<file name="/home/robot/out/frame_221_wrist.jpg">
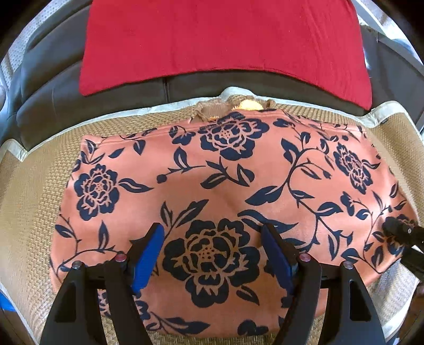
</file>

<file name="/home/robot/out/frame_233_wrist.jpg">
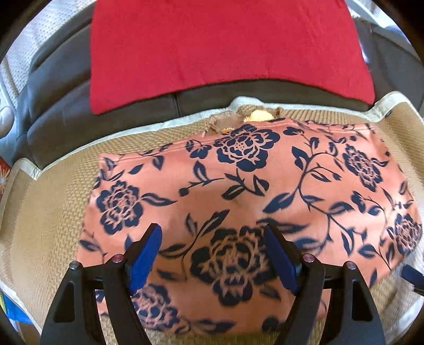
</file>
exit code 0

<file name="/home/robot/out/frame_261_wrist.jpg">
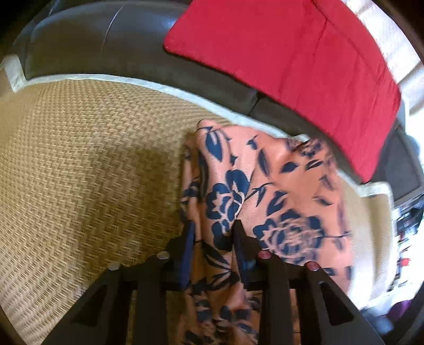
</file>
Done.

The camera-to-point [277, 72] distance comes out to 25.3 cm.
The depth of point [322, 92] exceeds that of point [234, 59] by 4.3 cm.
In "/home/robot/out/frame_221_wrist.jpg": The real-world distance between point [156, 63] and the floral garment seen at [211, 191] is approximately 32.3 cm.
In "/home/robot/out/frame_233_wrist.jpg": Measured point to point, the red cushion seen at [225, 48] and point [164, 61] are 14.0 cm apart.
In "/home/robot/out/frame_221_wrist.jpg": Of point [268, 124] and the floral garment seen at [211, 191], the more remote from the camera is point [268, 124].
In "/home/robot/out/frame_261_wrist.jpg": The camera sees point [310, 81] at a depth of 26.2 cm.
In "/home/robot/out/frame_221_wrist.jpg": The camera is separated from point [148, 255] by 8.4 cm.
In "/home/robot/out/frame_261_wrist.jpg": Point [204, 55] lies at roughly 22.5 cm from the camera.
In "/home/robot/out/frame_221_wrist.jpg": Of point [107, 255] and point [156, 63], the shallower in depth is point [107, 255].
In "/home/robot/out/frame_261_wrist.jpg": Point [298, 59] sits 23.5 cm from the camera.
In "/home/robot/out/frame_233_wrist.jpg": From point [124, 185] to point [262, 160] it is 17.2 cm.
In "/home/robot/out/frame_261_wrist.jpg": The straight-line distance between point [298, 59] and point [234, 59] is 14.4 cm.
